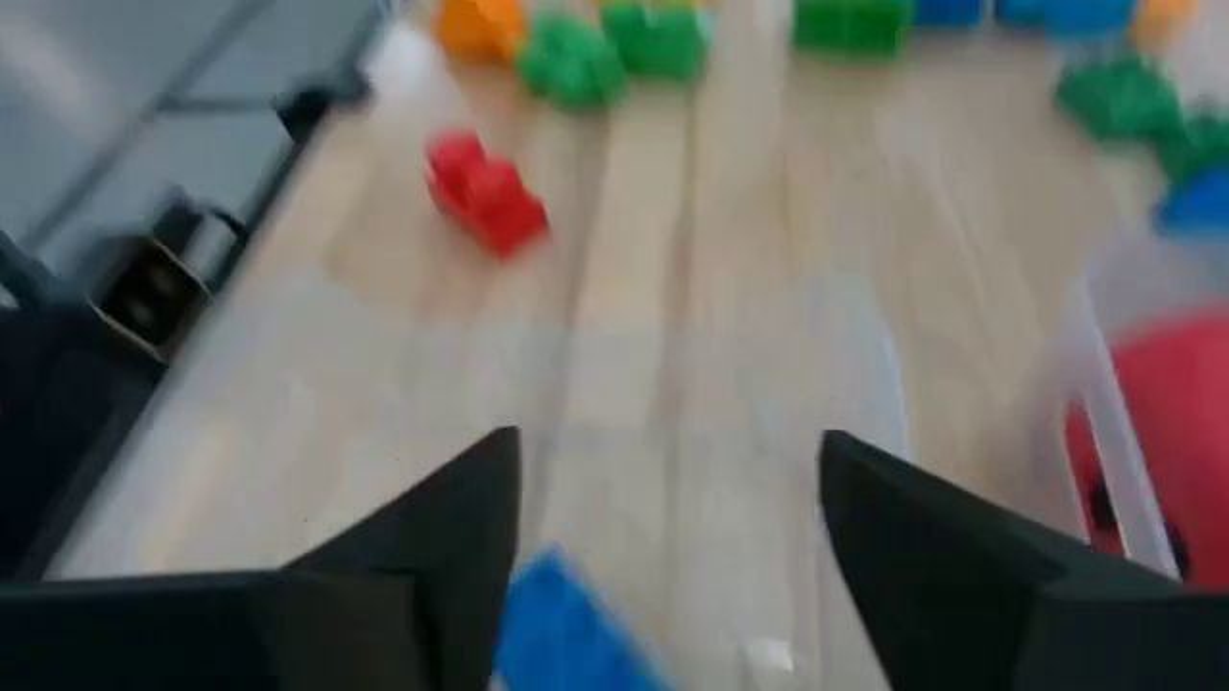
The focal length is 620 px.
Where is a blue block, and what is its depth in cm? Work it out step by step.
Position in the image: (1193, 214)
Opposite edges: (1192, 181), (1192, 235)
Apparent span = 235 − 181 = 54 px
True span ≈ 2.2 cm
Distance from the camera = focal length × true span / apparent span = 620 × 2.2 / 54 = 25.3 cm
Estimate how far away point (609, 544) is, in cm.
21.5
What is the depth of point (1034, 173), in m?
0.29
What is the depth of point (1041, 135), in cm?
30.2
